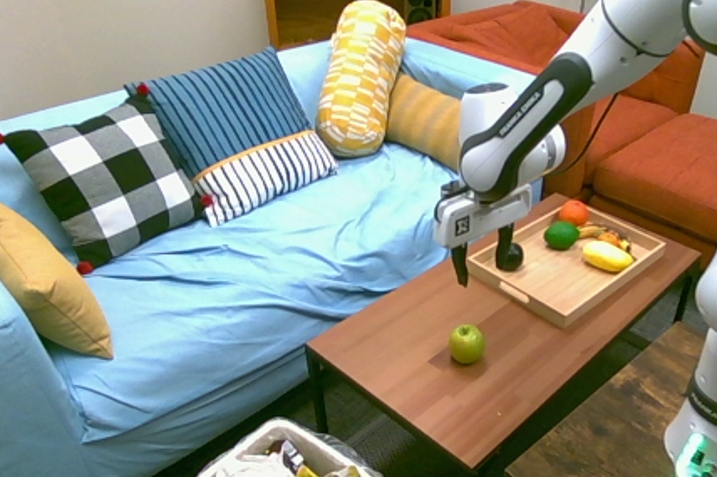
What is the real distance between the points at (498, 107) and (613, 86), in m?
0.22
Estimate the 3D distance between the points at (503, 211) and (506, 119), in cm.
28.5
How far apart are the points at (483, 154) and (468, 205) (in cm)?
17.6
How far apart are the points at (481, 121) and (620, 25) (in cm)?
29.1
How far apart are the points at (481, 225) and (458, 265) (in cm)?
8.7
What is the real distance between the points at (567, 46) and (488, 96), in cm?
19.7
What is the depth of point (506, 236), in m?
1.21
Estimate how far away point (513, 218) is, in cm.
118.5
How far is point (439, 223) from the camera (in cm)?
109.8
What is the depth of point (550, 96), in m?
0.85
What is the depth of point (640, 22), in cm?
76.9
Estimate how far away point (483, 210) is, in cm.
113.1
